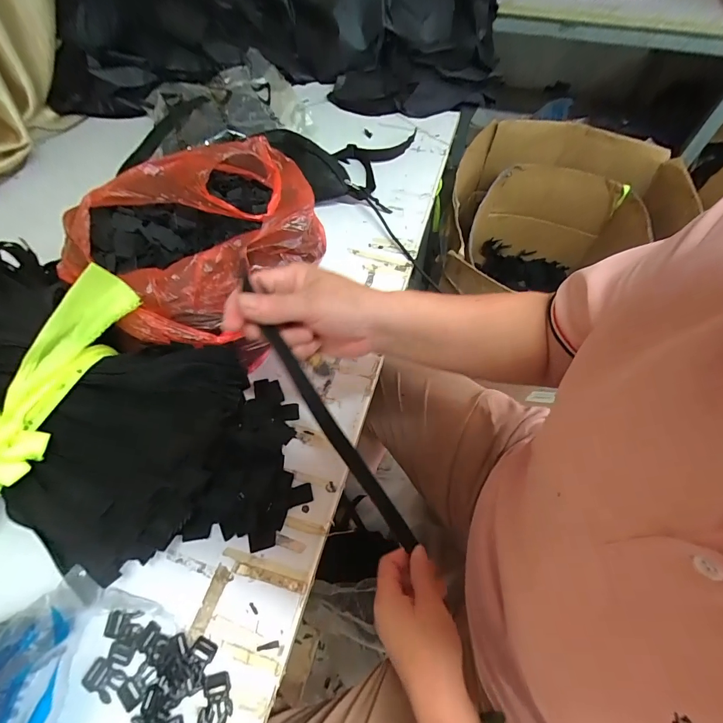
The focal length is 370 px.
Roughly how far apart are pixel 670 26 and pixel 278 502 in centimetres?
167.4

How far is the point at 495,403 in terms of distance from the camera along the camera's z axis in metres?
0.52

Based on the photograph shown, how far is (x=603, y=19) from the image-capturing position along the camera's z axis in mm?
1096

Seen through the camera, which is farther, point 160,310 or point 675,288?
point 160,310

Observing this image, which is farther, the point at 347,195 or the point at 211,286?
the point at 347,195

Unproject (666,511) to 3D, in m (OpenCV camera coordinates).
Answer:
(0.153, 0.075, 0.186)

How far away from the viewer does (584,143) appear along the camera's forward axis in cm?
105.5

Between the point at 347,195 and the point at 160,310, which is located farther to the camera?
the point at 347,195

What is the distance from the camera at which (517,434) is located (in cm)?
49.6

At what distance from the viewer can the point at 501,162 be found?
115.1 cm

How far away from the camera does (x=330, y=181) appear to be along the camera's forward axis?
58.4 cm

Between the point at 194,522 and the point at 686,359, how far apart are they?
1.386ft

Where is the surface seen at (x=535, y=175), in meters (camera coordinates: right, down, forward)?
(0.520, -0.557, 1.107)

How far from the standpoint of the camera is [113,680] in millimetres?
322

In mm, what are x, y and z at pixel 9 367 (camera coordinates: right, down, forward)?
(-311, 5, 327)

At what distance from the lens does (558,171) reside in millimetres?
1102

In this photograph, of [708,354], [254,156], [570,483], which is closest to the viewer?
[708,354]

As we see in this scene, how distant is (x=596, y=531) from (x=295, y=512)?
0.28 m

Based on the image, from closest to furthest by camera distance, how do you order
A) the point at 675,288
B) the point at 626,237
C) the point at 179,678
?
the point at 675,288 < the point at 179,678 < the point at 626,237

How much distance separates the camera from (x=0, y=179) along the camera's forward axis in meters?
0.63

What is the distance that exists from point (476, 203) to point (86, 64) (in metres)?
1.11

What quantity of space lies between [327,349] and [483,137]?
101.2 cm

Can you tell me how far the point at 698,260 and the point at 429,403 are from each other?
0.36 metres
